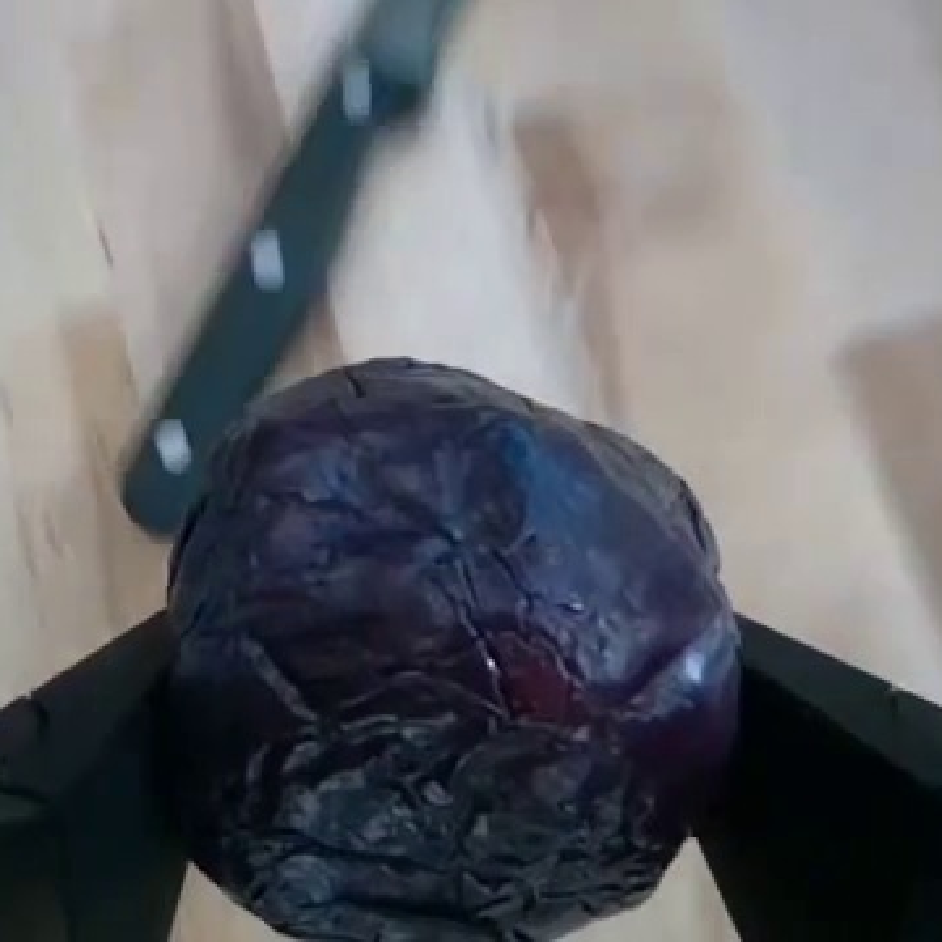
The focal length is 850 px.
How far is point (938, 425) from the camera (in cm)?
15.4
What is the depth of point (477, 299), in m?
0.170
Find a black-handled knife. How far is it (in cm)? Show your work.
Pixel: (375, 95)
Opposite edges: (247, 234), (325, 276)
Size in pixels = √((325 - 247)² + (276 - 234)²) = 89 px
True size ≈ 1.7 cm
Depth = focal length × true size / size in pixels = 850 × 1.7 / 89 = 16.2 cm
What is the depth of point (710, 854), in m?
0.087
